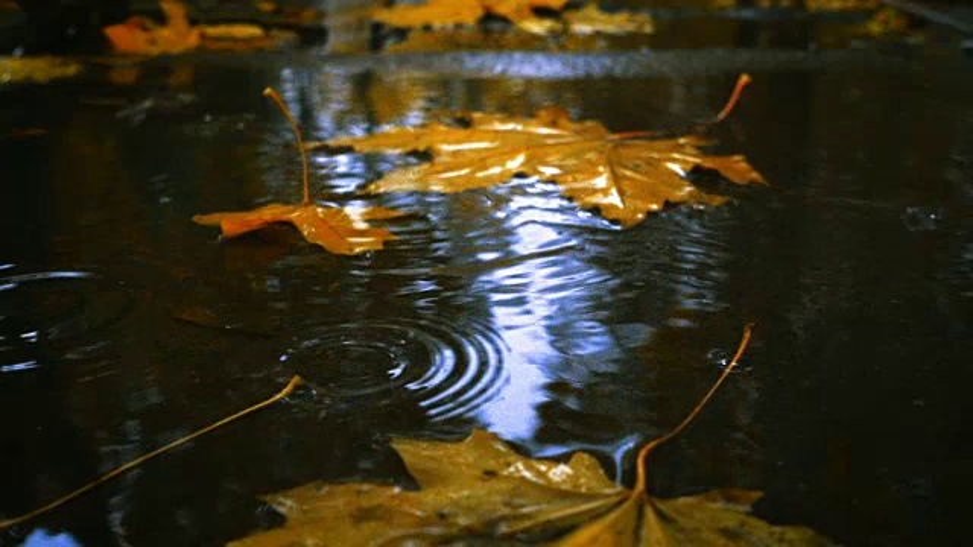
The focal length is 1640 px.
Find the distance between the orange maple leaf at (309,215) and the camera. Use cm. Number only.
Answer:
61.8
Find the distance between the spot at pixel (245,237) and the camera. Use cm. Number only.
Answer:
60.4
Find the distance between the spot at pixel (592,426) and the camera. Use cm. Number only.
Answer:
45.2
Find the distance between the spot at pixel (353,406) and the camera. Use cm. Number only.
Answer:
46.1
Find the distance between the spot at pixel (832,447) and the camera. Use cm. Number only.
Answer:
44.4
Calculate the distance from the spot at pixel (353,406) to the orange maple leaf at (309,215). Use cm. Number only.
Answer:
17.0
